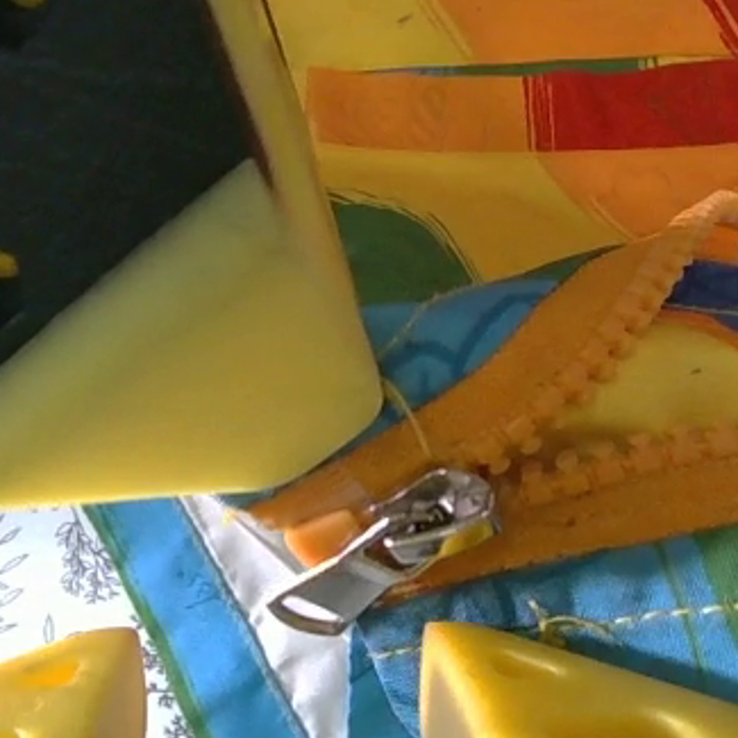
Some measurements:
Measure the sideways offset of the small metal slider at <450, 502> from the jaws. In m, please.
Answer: From here, 0.016 metres right.
